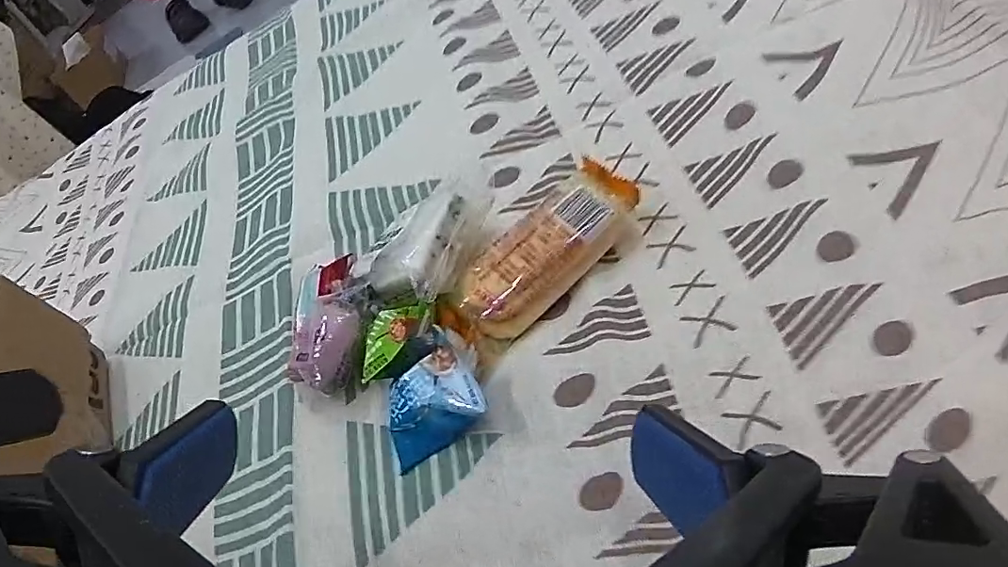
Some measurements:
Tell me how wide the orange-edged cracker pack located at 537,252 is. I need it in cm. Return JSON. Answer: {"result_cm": 3.9}
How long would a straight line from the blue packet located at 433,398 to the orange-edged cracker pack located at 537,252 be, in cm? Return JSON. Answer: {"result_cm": 7.7}
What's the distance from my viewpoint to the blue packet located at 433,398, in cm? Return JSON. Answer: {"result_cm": 27.3}
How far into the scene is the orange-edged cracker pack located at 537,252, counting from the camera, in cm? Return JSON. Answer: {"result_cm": 30.0}
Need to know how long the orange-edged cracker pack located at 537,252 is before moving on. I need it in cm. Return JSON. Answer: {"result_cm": 9.4}
